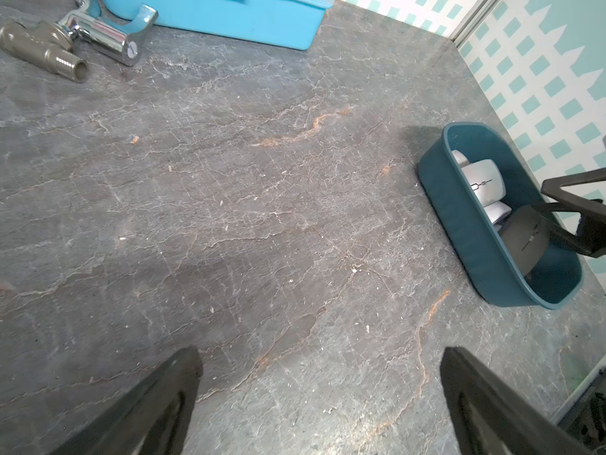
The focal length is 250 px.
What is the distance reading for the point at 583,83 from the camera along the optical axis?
1.612 ft

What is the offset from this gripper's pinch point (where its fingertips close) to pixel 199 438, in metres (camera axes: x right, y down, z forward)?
(-0.074, 0.084, 0.081)

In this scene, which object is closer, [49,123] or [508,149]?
[49,123]

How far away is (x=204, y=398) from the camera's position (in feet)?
0.612

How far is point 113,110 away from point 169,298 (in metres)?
0.172

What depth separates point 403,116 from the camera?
41.6 centimetres

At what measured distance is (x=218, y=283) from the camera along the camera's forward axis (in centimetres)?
21.8

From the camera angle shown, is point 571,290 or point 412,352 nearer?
point 412,352

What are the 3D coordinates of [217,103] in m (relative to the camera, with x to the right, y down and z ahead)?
(-0.094, -0.131, 0.288)

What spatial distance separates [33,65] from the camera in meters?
0.231

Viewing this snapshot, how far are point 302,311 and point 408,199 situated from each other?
0.212 metres

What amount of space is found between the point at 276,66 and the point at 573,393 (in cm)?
56.8

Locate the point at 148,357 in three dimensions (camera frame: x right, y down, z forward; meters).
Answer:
(-0.106, 0.084, 0.185)

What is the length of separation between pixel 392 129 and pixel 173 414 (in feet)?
1.334

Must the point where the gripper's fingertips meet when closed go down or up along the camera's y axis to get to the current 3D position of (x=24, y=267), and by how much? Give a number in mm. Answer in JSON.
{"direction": "up", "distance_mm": 23}

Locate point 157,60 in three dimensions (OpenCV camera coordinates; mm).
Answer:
(-157, -170, 279)

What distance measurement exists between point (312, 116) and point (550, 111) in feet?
1.983

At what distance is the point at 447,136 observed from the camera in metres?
0.347

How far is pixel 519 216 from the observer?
31.4cm

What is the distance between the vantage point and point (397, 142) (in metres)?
0.382

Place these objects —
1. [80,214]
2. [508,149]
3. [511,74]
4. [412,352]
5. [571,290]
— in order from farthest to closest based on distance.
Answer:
[511,74] > [508,149] > [571,290] > [412,352] > [80,214]

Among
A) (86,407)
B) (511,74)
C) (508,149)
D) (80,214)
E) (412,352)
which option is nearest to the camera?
(86,407)

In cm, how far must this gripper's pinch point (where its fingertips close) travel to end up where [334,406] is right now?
14.9

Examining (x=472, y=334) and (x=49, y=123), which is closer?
(x=49, y=123)

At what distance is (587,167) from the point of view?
0.506 meters

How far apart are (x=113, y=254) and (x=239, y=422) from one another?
149 millimetres

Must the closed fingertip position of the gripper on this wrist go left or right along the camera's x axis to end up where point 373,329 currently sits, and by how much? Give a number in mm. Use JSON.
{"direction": "right", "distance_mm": 65}
